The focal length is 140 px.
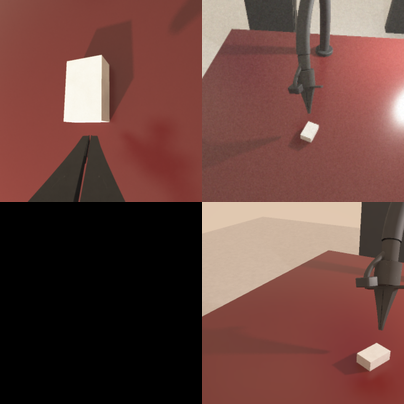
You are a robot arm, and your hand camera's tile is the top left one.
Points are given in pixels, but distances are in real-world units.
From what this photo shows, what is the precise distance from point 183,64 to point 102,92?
8.4 centimetres

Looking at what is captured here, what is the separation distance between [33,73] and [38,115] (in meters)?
0.065

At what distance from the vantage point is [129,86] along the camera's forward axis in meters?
0.157

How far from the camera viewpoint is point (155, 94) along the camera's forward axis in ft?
0.478

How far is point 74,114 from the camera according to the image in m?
0.147

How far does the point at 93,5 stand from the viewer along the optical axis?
0.196 m

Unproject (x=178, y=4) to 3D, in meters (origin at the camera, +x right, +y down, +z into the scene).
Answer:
(0.083, -0.104, 0.153)

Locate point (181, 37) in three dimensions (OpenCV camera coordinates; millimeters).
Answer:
(83, -65, 146)

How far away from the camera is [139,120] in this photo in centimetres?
14.7

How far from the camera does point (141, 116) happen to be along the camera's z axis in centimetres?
14.7

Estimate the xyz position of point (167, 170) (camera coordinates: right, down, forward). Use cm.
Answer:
(6.0, 6.3, 13.0)

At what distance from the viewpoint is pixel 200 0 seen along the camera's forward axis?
145mm

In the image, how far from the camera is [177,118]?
5.29 inches

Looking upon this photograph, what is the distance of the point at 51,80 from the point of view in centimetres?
19.9

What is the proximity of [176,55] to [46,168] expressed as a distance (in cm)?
19.5

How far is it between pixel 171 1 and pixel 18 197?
11.60 inches

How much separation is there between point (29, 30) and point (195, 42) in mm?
235
